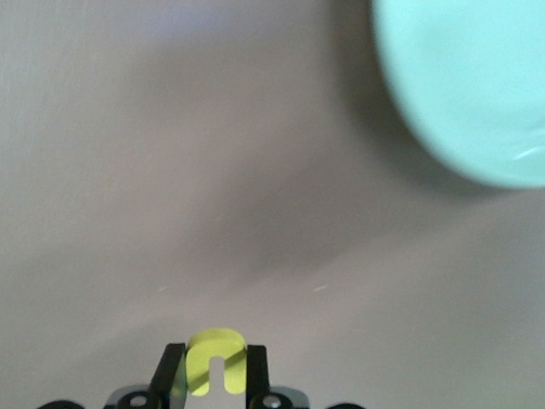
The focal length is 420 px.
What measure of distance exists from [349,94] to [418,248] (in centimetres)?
10.1

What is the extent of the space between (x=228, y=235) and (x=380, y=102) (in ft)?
0.335

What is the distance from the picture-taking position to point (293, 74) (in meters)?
0.199

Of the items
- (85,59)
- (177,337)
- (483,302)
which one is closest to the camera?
(85,59)

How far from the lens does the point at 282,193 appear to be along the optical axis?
0.715ft

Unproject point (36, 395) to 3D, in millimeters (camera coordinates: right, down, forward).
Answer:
(-134, 108, 224)

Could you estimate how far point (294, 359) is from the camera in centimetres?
25.6

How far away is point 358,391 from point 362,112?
182mm

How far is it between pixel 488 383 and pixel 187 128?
0.276 meters

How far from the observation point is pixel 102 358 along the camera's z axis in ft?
0.741

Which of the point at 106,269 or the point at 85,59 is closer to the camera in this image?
the point at 85,59

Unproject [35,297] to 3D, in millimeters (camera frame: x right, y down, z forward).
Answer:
(-122, 48, 206)

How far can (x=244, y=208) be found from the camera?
0.216 m

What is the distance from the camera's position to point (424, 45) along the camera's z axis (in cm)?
20.2

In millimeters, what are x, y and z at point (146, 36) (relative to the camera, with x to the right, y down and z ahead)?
(-54, -72, 179)

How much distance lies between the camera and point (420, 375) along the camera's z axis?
28.6cm

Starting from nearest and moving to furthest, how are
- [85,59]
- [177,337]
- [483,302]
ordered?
[85,59]
[177,337]
[483,302]

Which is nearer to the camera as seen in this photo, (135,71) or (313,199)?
(135,71)

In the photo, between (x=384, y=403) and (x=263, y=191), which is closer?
(x=263, y=191)

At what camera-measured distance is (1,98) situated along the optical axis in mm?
173

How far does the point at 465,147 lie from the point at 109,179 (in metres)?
0.174

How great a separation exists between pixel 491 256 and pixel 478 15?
5.47 inches

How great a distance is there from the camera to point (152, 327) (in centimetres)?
22.7
